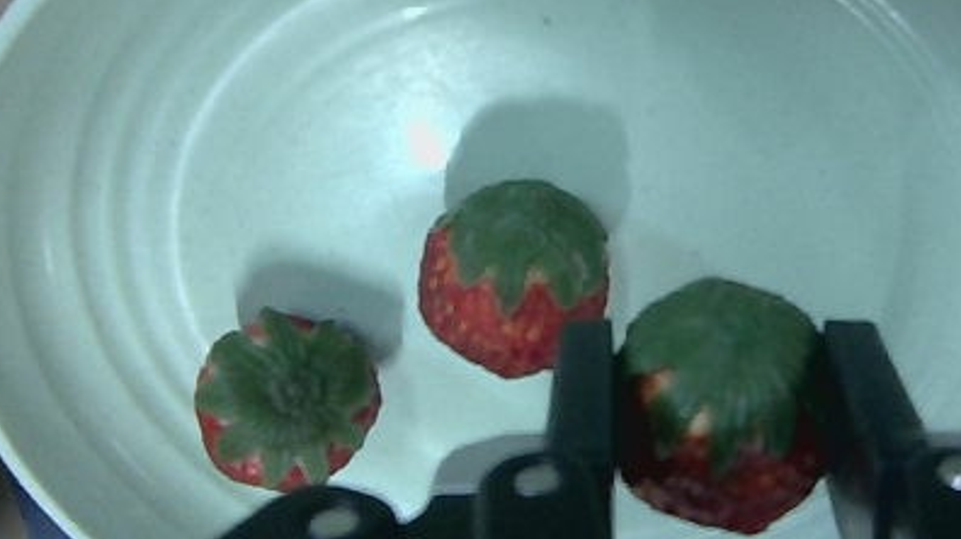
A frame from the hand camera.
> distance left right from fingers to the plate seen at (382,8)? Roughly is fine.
Left 0.05 meters.
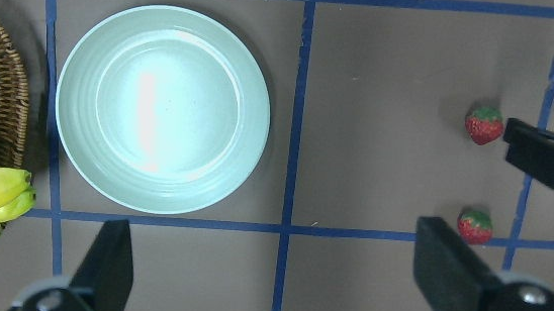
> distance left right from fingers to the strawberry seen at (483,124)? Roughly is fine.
Right 0.21 meters.
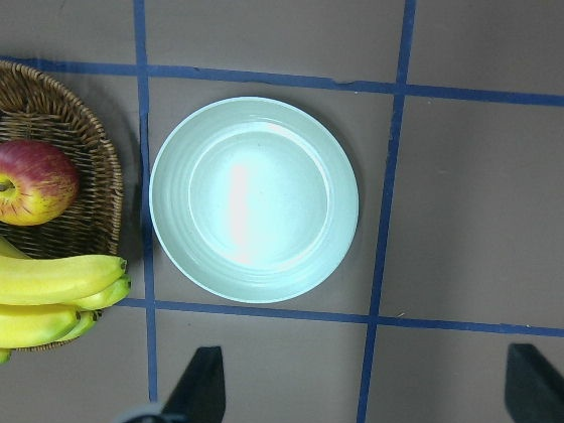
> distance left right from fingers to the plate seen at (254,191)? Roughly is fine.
Left 0.09 meters.
